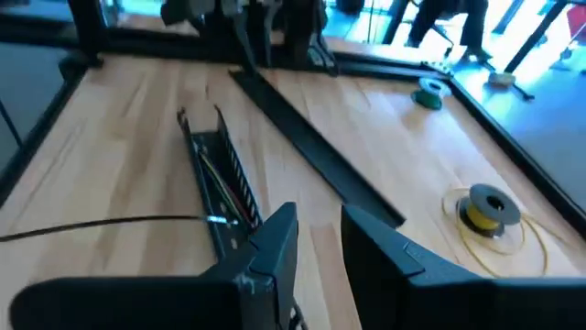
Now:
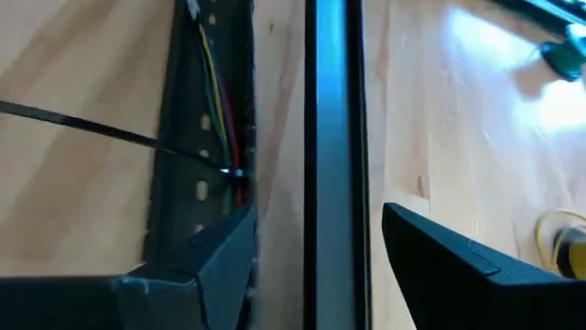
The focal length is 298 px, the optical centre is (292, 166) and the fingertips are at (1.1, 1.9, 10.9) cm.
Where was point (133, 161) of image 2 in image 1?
[193, 234]
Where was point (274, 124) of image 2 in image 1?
[261, 192]
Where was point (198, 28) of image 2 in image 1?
[201, 157]
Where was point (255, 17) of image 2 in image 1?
[230, 138]
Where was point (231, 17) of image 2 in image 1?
[213, 145]
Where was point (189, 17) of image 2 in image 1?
[196, 154]
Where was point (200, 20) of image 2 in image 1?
[200, 152]
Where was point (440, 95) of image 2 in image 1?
[356, 145]
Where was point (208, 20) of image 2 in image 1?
[205, 149]
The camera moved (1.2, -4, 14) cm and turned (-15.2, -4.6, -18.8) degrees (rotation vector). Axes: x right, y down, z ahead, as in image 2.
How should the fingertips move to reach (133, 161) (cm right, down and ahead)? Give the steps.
Same point in image 1: (193, 234)
Lens distortion: small
Without the rotation = (193, 234) rotated by (15.2, 4.6, 18.8) degrees = (216, 124)
Disparity in x = 216 - 133 = 83 px
Pixels from centre = 216 - 292 = -76 px
Depth = (focal length × move right - pixels from centre × move ahead) / disparity = (298 × 1.2 - (-76) × 14) / 83 = (357.6 - (-1064)) / 83 = 1421.6 / 83 = 17.1 cm
Right of the camera = (x - centre x) × depth / focal length = (133 - 292) × 17.1 / 298 = -9.1 cm
Down from the camera = (y - centre y) × depth / focal length = (161 - 166) × 17.1 / 298 = -0.3 cm
From the fingertips = (right, down, depth) - fingertips = (-9.1, -0.3, 17.1) - (1.1, 1.9, 10.9) = (-10.2, -2.2, 6.2) cm
Would the fingertips close on that exact spot? no
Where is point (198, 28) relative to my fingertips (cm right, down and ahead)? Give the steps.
Same point in image 1: (201, 157)
Lens distortion: small
Without the rotation = (201, 157) rotated by (15.2, 4.6, 18.8) degrees = (243, 51)
Disparity in x = 243 - 198 = 45 px
Pixels from centre = 243 - 292 = -49 px
Depth = (focal length × move right - pixels from centre × move ahead) / disparity = (298 × 1.2 - (-49) × 14) / 45 = (357.6 - (-686)) / 45 = 1043.6 / 45 = 23.2 cm
Right of the camera = (x - centre x) × depth / focal length = (198 - 292) × 23.2 / 298 = -7.3 cm
Down from the camera = (y - centre y) × depth / focal length = (28 - 166) × 23.2 / 298 = -10.7 cm
From the fingertips = (right, down, depth) - fingertips = (-7.3, -10.7, 23.2) - (1.1, 1.9, 10.9) = (-8.4, -12.6, 12.3) cm
Would the fingertips close on that exact spot? no
